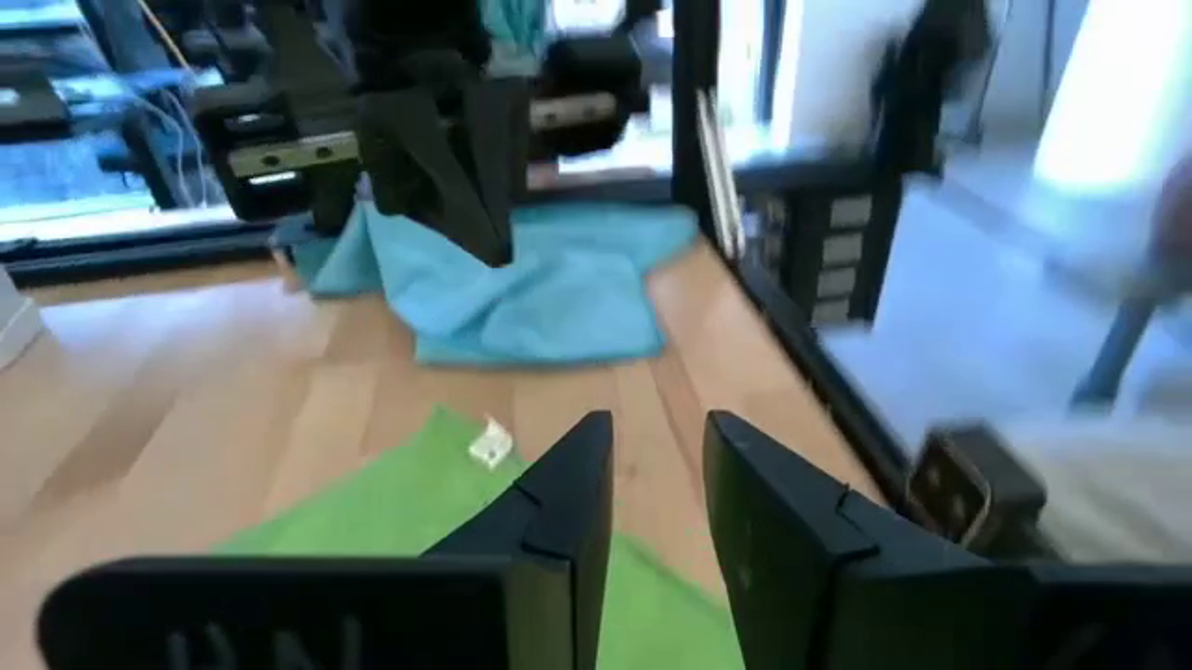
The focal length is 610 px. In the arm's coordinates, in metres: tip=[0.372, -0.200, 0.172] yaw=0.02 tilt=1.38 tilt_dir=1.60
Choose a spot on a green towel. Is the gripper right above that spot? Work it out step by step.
Green towel: at (395, 505)
Spot straight below the gripper: below the image
Error right in the image ≈ -0.128 m
Error up in the image ≈ 0.154 m
Image right, in the arm's axes = (cos(yaw), sin(yaw)) = (cos(0.02), sin(0.02)) = (1.000, 0.020)
Image up, in the arm's axes = (-sin(yaw), cos(yaw)) = (-0.020, 1.000)
Move = error right * image right + error up * image up = -0.128 * (1.000, 0.020) + 0.154 * (-0.020, 1.000) = (-0.131, 0.151) m
Goal = tip + move = (0.372, -0.200) + (-0.131, 0.151) = (0.241, -0.049) m
Length of the move = sqrt((-0.131)^2 + 0.151^2) = 0.200 m
Lined up (within 0.02 m)? 0.200 >= 0.02, so no
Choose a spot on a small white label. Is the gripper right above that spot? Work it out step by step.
Small white label: at (490, 447)
Spot straight below the gripper: below the image
Error right in the image ≈ -0.081 m
Error up in the image ≈ 0.194 m
Image right, in the arm's axes = (cos(yaw), sin(yaw)) = (cos(0.02), sin(0.02)) = (1.000, 0.020)
Image up, in the arm's axes = (-sin(yaw), cos(yaw)) = (-0.020, 1.000)
Move = error right * image right + error up * image up = -0.081 * (1.000, 0.020) + 0.194 * (-0.020, 1.000) = (-0.085, 0.192) m
Goal = tip + move = (0.372, -0.200) + (-0.085, 0.192) = (0.287, -0.008) m
Length of the move = sqrt((-0.085)^2 + 0.192^2) = 0.210 m
Lined up (within 0.02 m)? 0.210 >= 0.02, so no
